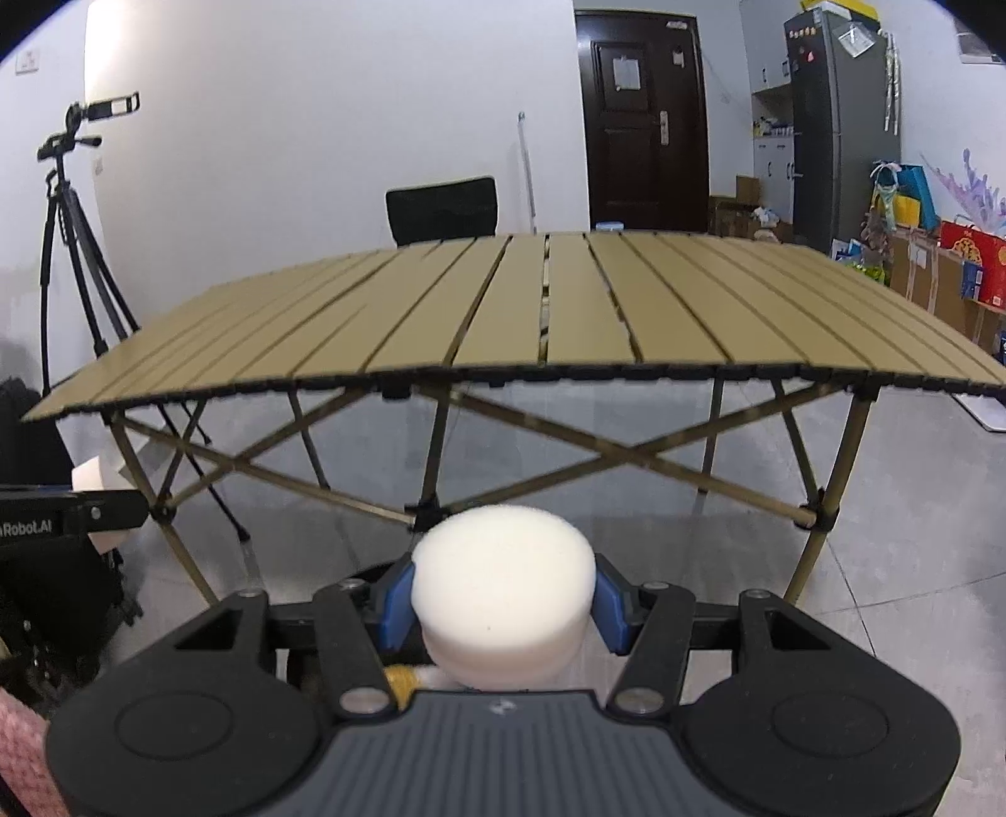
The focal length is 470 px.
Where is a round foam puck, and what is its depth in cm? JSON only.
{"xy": [503, 596], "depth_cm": 10.4}
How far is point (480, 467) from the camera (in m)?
1.01
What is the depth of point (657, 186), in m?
3.39
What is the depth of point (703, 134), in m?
3.04
